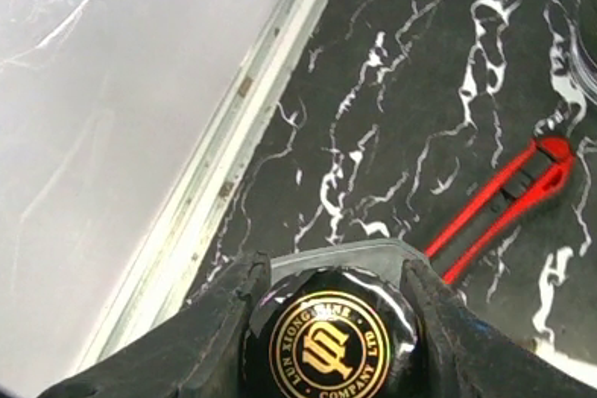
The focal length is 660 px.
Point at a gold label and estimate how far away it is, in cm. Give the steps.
Location: (327, 345)
Endpoints: (272, 353), (388, 353)
Size in pixels = 388 - 272 = 116 px
True size ≈ 2.0 cm
Distance = focal length · true size / size in pixels = 660 · 2.0 / 116 = 11.4 cm
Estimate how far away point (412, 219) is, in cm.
40.6
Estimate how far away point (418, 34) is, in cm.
44.8
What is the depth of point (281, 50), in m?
0.460
